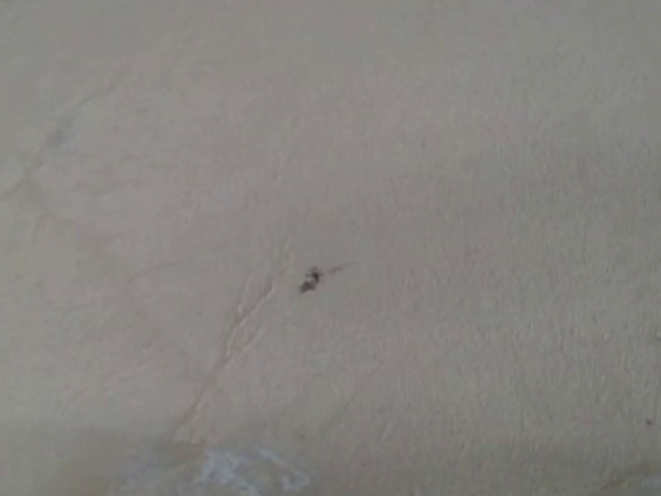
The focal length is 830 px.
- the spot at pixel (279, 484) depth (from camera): 17 cm
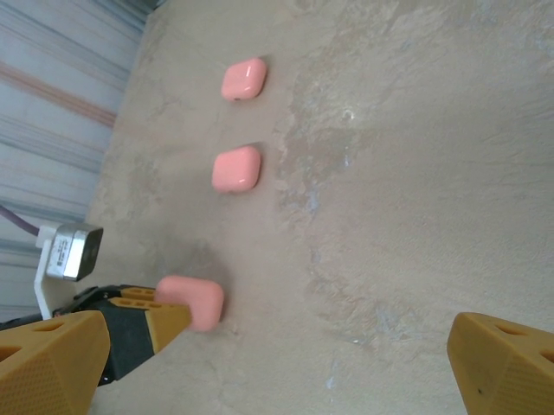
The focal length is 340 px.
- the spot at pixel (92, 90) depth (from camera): 71 cm
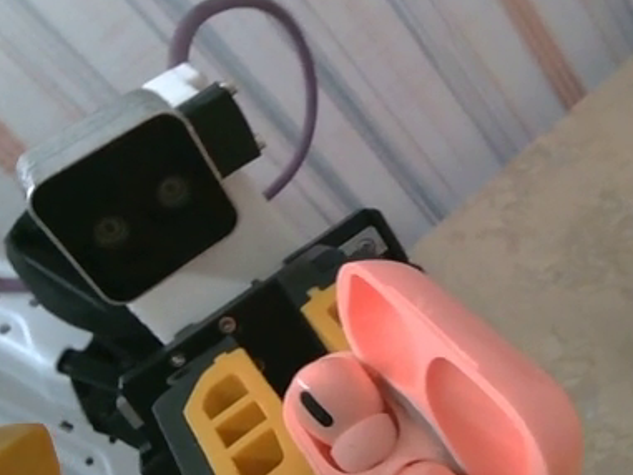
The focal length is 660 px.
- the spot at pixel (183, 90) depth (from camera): 19 cm
